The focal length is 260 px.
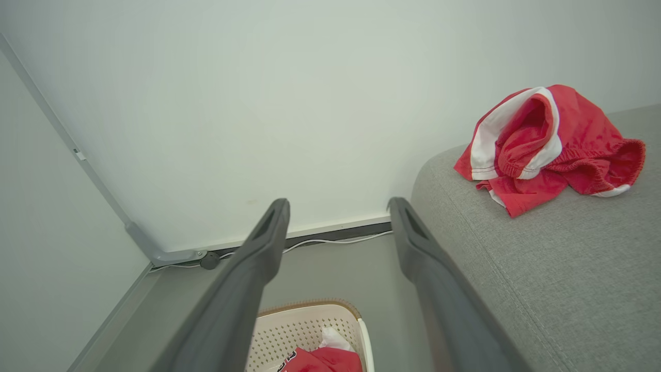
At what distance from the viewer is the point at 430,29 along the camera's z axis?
1.715 ft

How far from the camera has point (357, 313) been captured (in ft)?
1.43

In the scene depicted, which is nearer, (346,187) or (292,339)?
(292,339)

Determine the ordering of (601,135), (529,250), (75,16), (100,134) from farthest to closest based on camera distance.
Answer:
(100,134)
(75,16)
(601,135)
(529,250)

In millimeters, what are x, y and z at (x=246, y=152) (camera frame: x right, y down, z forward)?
(-223, -88, 670)

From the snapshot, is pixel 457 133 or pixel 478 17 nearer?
pixel 478 17

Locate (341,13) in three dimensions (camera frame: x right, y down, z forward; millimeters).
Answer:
(21, -350, 512)

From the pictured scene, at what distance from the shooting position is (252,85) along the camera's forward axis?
58.5 cm

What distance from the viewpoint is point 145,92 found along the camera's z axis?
23.26 inches

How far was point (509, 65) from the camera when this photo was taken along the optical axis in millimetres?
550

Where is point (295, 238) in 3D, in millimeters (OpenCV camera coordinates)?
(-111, 167, 798)

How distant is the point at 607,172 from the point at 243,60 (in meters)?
0.63

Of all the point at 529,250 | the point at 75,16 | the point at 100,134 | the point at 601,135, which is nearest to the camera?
the point at 529,250

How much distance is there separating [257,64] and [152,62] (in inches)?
9.46

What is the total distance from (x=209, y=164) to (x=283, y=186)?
8.08 inches

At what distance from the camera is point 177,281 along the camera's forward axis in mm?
806

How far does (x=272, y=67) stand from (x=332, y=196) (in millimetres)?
368

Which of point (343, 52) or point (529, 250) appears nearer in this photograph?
point (529, 250)

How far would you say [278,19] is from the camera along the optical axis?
0.52 meters

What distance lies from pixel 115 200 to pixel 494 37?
1062 millimetres

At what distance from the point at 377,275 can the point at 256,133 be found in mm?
475

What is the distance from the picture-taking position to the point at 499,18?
0.51 meters

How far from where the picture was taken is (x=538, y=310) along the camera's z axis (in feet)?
0.71
